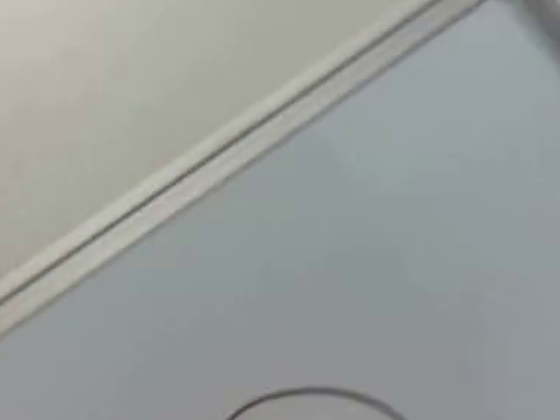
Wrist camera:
Question: Find the distance between point (216, 367) and the camera. (in mm)
Answer: 325

Question: How far away from the viewer does point (113, 112) sit in mm?
Answer: 356

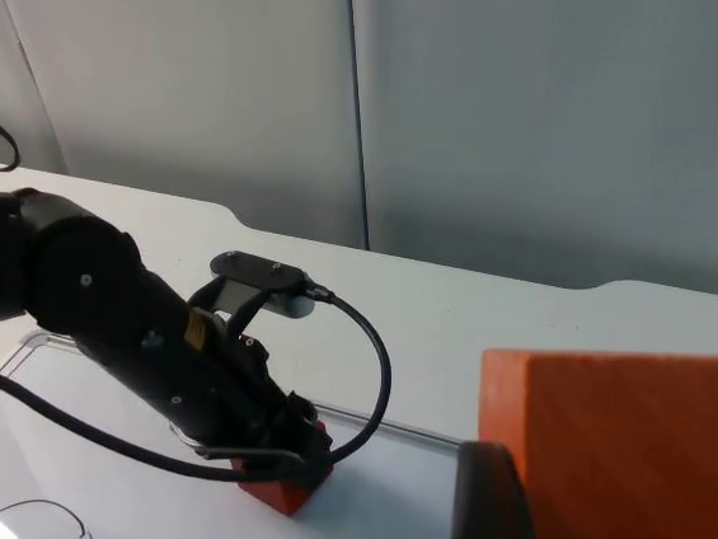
Question: Find the distance between point (215, 129) and the camera. (in mm)
Answer: 831

Question: How far away from the viewer does point (430, 422) sit in mm?
Answer: 602

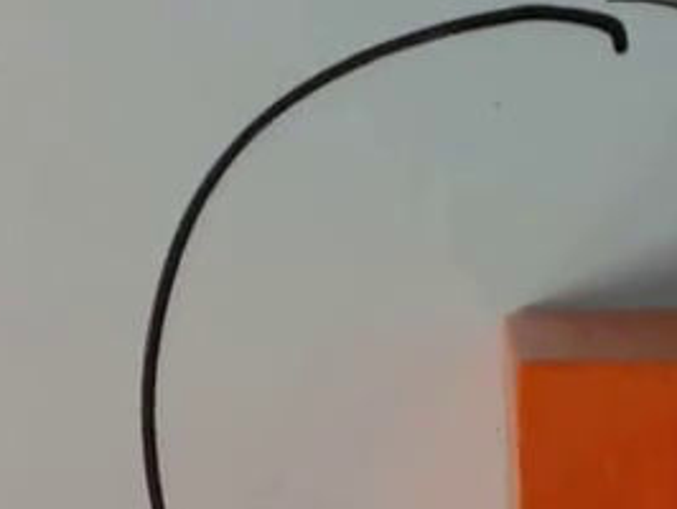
Question: Find the distance between point (472, 253) and the camera. (in mm)
Answer: 191

Question: How far away from the viewer does point (449, 484) sit in mm?
Answer: 191

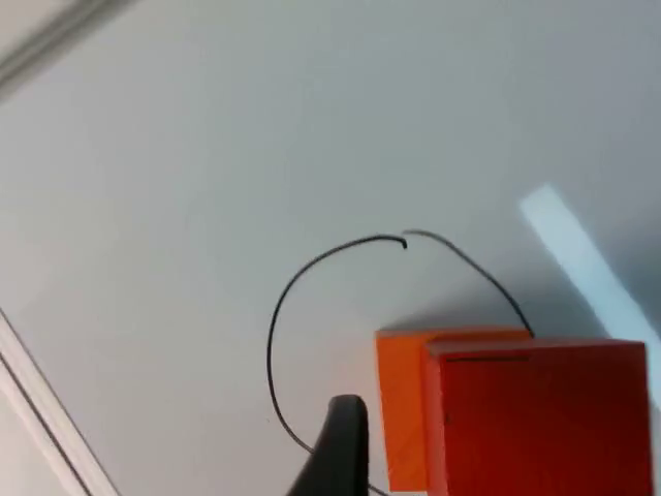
Question: Find the distance between point (406, 193) and the camera. (in mm)
Answer: 260

Question: How far away from the viewer does point (51, 410) sit in mm?
Answer: 265

